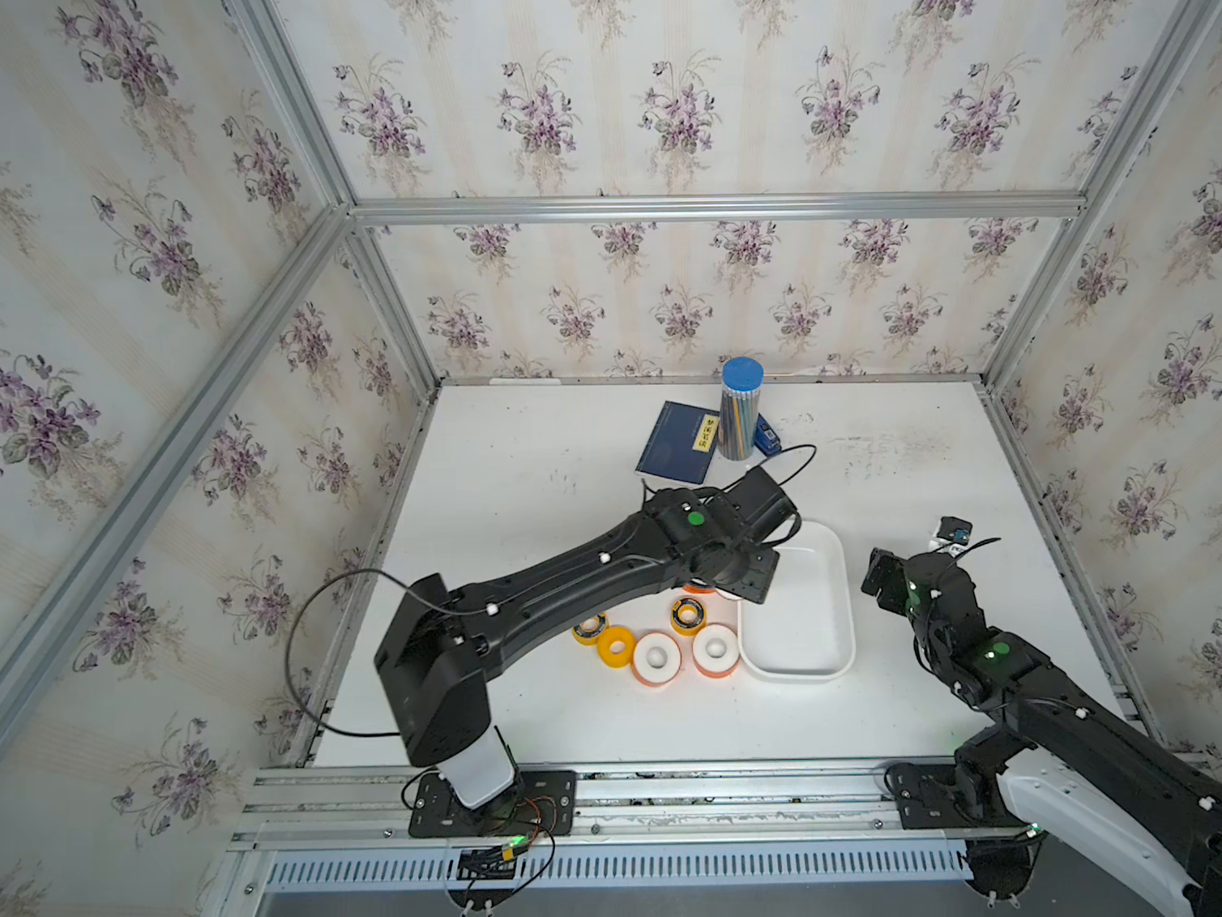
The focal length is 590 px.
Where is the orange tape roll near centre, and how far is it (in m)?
(656, 657), 0.864 m
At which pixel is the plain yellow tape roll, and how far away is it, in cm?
(616, 645), 87.8 cm
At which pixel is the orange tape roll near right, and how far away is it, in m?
(715, 644), 0.875 m
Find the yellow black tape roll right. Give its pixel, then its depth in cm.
(688, 616), 90.4 cm
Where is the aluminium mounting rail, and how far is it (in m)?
(772, 805), 0.760 m
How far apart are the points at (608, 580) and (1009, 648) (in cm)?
42.6
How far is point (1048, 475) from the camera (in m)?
1.117
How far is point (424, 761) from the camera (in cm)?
44.7
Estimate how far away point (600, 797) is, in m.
0.761
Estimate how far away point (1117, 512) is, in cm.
95.4
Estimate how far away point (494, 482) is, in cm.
107.4
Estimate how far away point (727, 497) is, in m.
0.602
